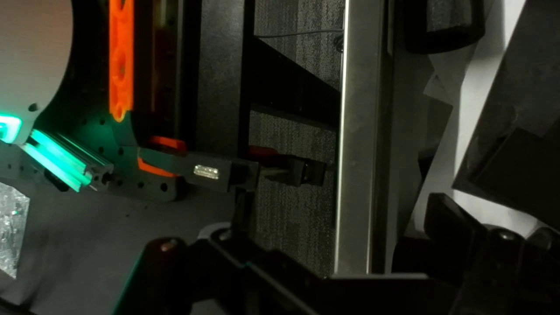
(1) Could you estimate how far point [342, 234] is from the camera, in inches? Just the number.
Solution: 6.1
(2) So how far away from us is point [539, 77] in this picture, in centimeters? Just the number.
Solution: 17.5
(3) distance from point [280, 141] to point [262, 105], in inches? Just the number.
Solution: 23.3
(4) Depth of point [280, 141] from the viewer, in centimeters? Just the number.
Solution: 101.1
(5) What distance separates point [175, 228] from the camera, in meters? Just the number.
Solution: 0.269
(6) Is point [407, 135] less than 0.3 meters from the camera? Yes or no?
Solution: yes
